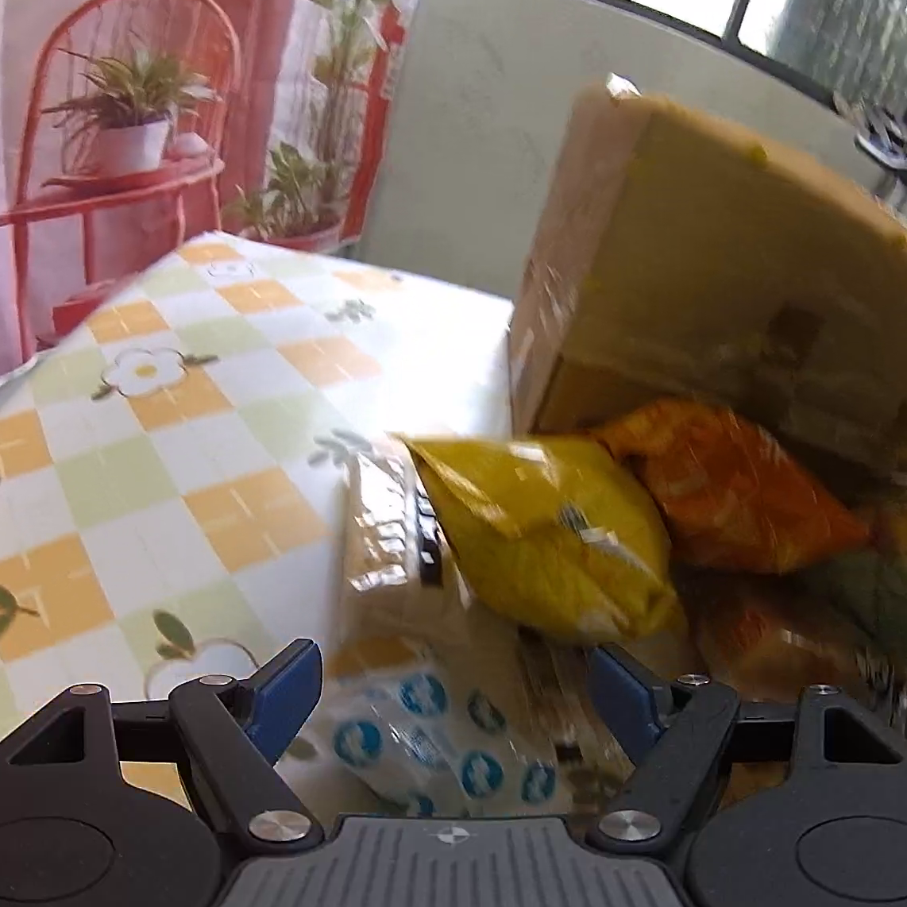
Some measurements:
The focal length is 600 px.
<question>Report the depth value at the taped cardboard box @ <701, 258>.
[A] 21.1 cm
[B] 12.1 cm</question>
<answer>[A]</answer>
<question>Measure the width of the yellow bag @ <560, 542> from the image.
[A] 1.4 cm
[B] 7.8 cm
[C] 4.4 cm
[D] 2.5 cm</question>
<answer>[B]</answer>
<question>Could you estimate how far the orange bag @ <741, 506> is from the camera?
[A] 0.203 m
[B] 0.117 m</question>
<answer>[A]</answer>
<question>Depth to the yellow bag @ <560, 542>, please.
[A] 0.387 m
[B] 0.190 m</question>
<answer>[B]</answer>
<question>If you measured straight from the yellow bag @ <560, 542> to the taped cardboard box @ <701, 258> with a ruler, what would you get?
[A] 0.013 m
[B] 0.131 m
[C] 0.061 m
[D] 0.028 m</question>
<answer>[B]</answer>
